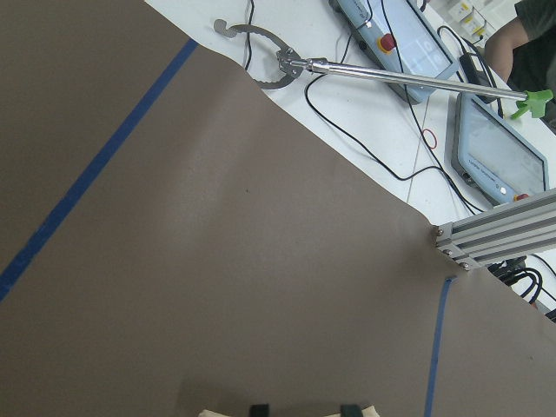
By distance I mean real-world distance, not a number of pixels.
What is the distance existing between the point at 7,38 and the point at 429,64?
739 mm

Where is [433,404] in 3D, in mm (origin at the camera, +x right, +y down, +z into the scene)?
(163, 205, 426)

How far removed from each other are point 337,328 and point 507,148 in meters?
0.712

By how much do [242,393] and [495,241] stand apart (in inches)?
12.84

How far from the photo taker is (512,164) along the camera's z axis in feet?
2.871

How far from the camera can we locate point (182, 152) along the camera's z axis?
0.365m

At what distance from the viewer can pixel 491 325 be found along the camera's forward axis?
0.522 metres

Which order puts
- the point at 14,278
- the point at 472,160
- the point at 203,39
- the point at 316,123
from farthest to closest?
the point at 472,160 → the point at 316,123 → the point at 203,39 → the point at 14,278

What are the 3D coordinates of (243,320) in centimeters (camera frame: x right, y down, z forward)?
(-3.0, 9.3, 34.4)

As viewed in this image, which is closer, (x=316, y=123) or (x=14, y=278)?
(x=14, y=278)

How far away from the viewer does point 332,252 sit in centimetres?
42.1

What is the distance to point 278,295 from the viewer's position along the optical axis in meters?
0.369

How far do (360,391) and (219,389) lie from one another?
0.144 meters

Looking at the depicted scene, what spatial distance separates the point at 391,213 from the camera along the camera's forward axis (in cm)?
48.9

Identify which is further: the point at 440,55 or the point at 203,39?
the point at 440,55

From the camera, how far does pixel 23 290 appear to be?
0.267 metres

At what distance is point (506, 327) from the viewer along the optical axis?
54.0cm

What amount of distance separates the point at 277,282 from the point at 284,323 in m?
0.037

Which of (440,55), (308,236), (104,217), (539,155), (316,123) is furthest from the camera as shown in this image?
(539,155)

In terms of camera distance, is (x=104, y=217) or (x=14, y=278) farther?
(x=104, y=217)

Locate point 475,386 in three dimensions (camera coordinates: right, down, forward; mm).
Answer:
(230, 205, 470)

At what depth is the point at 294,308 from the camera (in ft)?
1.229

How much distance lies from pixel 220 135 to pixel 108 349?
0.698 ft
